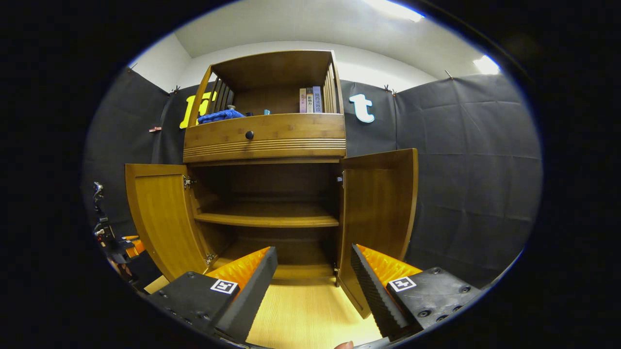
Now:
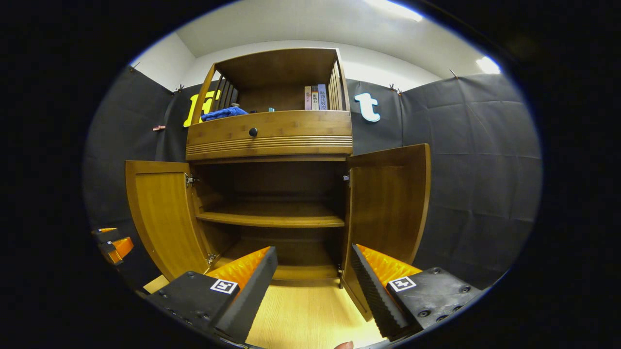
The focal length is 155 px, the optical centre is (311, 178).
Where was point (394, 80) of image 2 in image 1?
[389, 81]
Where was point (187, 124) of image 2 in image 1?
[183, 126]
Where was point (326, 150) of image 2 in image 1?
[320, 152]
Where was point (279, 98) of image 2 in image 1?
[274, 100]
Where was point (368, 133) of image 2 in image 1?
[363, 134]
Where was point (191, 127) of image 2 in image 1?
[188, 129]
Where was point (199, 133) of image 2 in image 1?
[196, 136]
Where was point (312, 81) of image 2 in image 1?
[307, 82]
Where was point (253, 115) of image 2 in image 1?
[249, 118]
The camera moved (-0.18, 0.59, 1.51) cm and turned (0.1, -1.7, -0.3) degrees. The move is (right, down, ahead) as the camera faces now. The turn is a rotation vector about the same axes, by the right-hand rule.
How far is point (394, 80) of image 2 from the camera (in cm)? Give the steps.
Same point in image 1: (389, 81)
Lens distortion: too large to triangulate
Depth ≈ 104.6 cm
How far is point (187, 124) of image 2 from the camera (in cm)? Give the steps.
Same point in image 1: (183, 126)
Lens distortion: too large to triangulate
Depth ≈ 77.0 cm
